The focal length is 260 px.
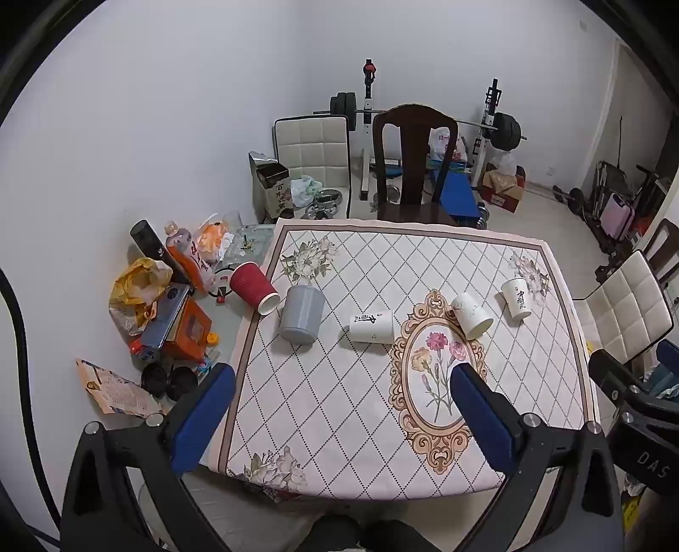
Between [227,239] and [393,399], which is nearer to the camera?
[393,399]

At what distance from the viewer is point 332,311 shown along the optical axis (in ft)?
1.91

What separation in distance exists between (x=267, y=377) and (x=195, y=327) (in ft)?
0.64

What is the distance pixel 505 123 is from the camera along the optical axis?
1.38m

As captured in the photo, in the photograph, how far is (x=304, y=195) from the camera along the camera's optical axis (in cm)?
123.8

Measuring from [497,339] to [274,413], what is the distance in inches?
19.95

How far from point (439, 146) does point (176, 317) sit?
2097 mm

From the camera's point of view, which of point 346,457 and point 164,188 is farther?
point 164,188

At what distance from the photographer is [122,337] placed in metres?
0.44

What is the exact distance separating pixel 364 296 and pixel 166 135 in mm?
683

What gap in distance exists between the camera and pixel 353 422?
0.44 meters

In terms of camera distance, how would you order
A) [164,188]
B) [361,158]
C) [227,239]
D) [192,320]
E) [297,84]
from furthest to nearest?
[361,158], [297,84], [227,239], [164,188], [192,320]

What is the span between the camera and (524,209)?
6.283ft

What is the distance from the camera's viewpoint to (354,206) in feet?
6.26

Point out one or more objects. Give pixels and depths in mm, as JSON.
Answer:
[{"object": "cloth", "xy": [340, 416], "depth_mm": 447}]

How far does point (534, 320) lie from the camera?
0.53 m

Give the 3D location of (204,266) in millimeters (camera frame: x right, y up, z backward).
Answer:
(-337, 53, -582)

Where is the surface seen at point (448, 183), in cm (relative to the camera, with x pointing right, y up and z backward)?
(77.9, 75.6, -167.1)
